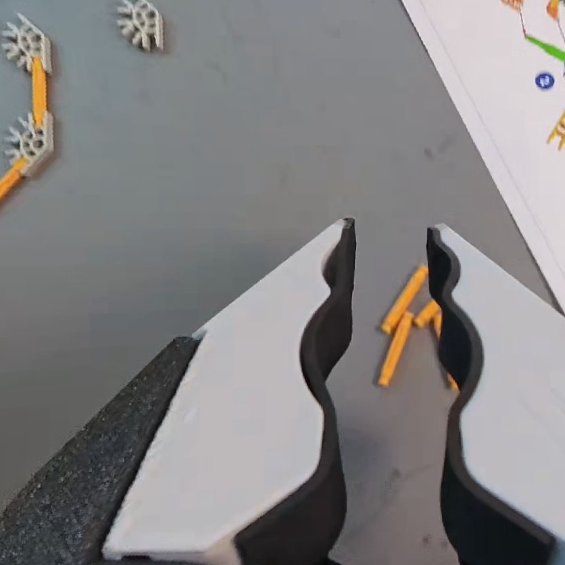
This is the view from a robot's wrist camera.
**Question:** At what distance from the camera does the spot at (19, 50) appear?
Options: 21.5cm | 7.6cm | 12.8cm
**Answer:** 21.5cm

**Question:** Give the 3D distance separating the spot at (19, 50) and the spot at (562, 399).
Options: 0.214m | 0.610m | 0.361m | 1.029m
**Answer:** 0.214m

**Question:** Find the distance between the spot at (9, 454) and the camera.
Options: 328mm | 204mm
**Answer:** 204mm

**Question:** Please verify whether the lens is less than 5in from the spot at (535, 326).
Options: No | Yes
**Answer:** Yes

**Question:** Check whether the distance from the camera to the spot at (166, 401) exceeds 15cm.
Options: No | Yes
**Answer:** No

